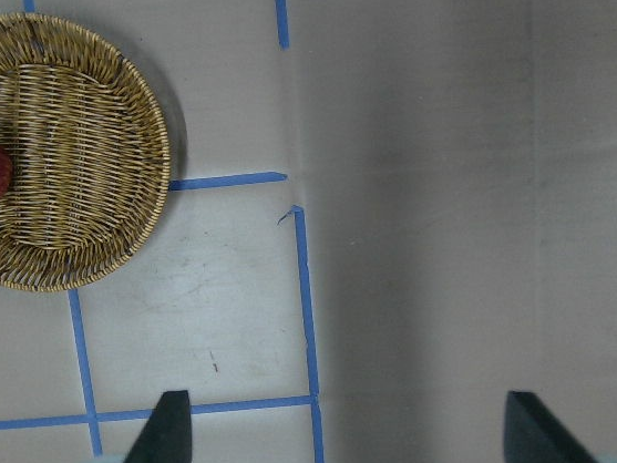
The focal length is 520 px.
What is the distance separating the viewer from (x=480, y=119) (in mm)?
505

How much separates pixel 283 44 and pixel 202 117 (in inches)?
4.06

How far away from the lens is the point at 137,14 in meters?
0.481

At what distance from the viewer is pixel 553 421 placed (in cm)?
12.6

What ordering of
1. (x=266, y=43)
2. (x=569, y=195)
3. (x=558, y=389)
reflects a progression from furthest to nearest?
(x=558, y=389) > (x=569, y=195) > (x=266, y=43)

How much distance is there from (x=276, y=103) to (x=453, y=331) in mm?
294

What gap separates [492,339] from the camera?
542 mm

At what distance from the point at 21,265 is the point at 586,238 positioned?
0.561 meters

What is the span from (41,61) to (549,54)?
479 millimetres

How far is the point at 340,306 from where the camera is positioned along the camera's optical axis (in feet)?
1.747

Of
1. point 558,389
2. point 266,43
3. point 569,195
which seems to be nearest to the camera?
point 266,43

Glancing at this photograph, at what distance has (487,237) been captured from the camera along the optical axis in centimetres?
52.5

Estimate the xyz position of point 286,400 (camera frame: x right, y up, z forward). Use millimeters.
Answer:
(-24, -180, 548)

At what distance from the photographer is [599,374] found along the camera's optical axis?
21.77 inches

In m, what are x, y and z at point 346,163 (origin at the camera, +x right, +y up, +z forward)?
(0.037, 0.067, 0.509)

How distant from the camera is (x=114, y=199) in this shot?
500 mm

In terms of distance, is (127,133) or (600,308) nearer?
(127,133)

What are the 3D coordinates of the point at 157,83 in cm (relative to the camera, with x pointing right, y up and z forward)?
(-14.3, 14.1, 49.2)

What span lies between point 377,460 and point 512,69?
1.400ft

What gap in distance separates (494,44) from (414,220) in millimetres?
183

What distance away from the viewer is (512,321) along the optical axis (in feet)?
1.772

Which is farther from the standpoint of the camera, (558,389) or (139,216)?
(558,389)

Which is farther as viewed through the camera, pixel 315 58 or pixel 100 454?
pixel 100 454
